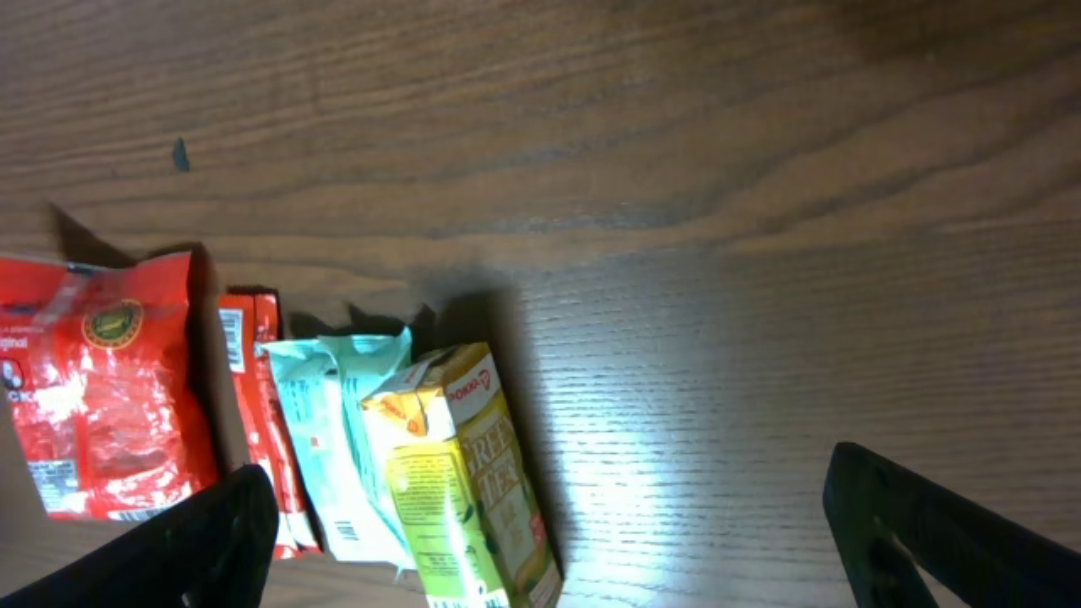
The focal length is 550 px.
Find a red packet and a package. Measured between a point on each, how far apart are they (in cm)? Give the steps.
Red packet: at (245, 311), depth ~ 28.1 cm
Package: at (110, 423), depth ~ 28.1 cm
Offset in the image plane ~ 9.2 cm
Depth offset = 28.1 - 28.1 = 0.0 cm
Straight-line distance = sqrt(offset in the image plane**2 + depth offset**2) = sqrt(9.2**2 + 0.0**2) = 9.2 cm
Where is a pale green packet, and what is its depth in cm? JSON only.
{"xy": [321, 363], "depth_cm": 25.7}
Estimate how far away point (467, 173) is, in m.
0.239
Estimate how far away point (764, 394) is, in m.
0.227
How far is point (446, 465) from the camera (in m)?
0.211
